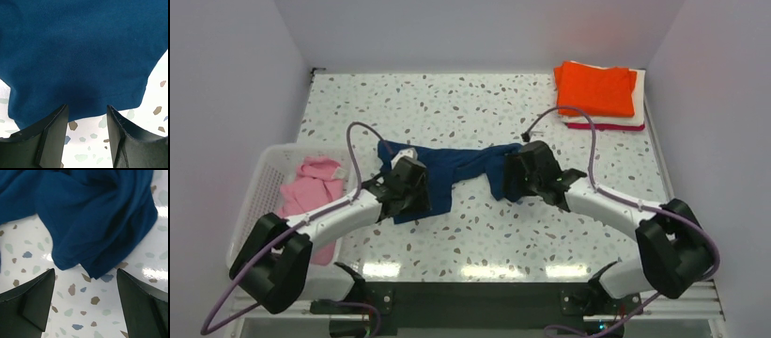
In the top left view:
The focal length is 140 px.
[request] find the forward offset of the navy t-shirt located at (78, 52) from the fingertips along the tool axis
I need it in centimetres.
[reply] 4.2 centimetres
